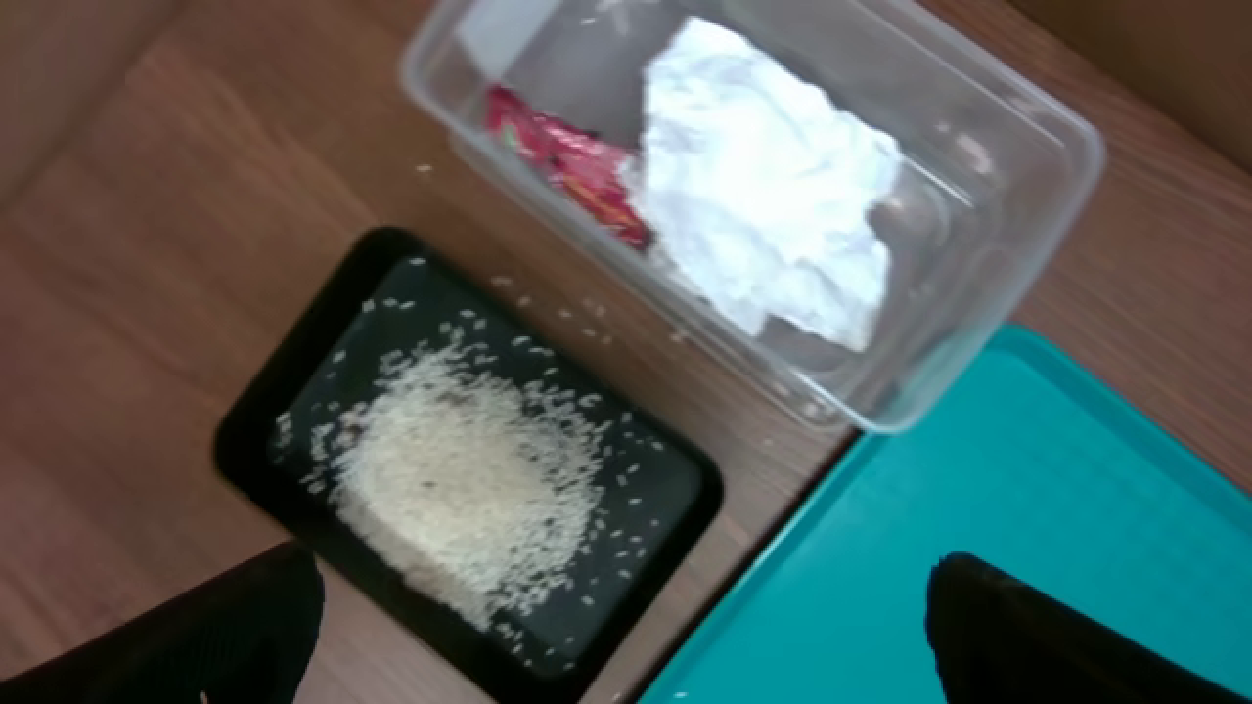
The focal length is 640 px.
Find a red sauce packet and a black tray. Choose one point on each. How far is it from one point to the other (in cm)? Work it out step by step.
Red sauce packet: pixel (562, 149), depth ≈ 40.3 cm
Black tray: pixel (536, 665), depth ≈ 39.9 cm
Difference across the image ≈ 32.7 cm
Depth difference = 40.3 - 39.9 = 0.4 cm
Straight-line distance = sqrt(difference across the image^2 + depth difference^2) = sqrt(32.7^2 + 0.4^2) = 32.7 cm
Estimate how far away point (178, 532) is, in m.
0.417
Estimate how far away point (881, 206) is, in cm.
40.5
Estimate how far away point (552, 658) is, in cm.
39.9
